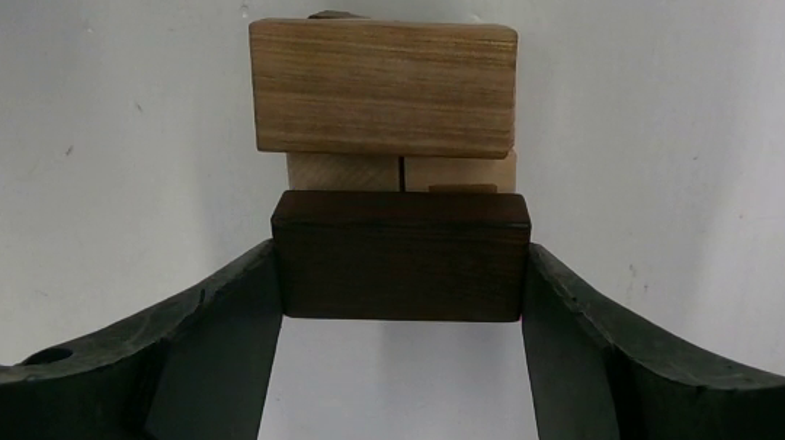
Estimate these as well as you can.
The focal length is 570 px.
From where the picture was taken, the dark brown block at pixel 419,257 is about 5 inches away.
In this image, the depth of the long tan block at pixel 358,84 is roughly 5 inches.
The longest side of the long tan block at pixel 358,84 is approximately 2 inches.
